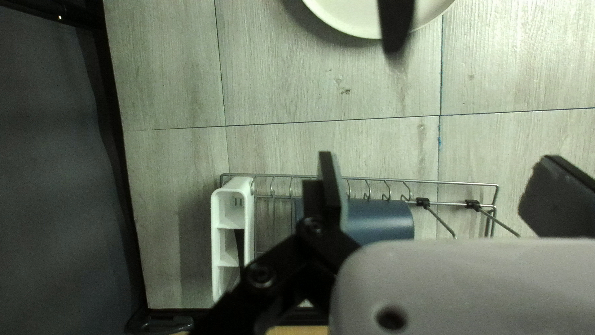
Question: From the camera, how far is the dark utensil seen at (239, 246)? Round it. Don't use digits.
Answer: Seventeen inches.

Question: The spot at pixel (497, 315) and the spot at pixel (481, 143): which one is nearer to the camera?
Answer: The spot at pixel (497, 315).

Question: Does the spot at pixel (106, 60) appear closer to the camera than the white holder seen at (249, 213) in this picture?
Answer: No.

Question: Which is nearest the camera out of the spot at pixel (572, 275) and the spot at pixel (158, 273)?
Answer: The spot at pixel (572, 275).

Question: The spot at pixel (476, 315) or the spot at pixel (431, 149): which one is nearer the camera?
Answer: The spot at pixel (476, 315).

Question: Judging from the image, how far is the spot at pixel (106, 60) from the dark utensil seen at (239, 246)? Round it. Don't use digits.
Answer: Fourteen inches.

